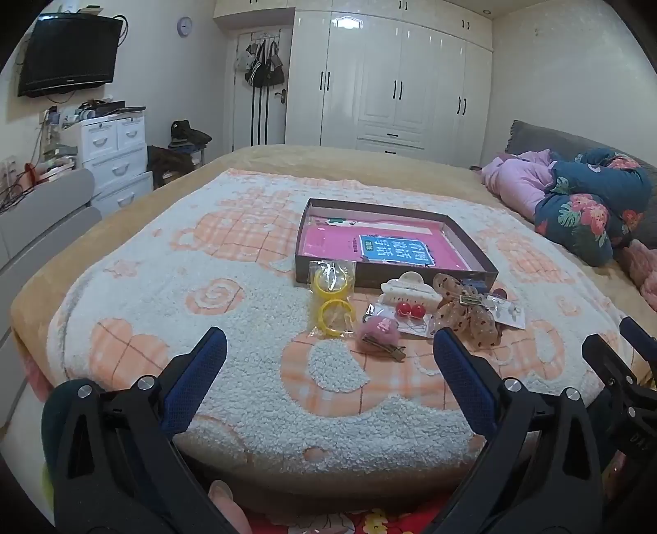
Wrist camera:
camera range to the shallow dark box at (471, 247)	409 mm
the fleecy peach-and-white blanket at (246, 320) distance from lens	250 mm
less depth (the spot at (421, 53) vs the spot at (472, 321))	The spot at (472, 321)
